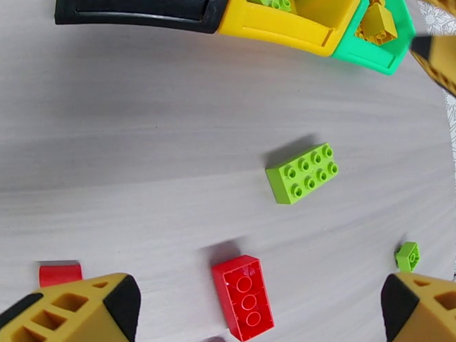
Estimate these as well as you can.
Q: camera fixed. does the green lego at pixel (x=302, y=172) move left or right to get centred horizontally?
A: Left.
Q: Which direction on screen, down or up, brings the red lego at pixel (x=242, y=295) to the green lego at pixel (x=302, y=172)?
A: Up.
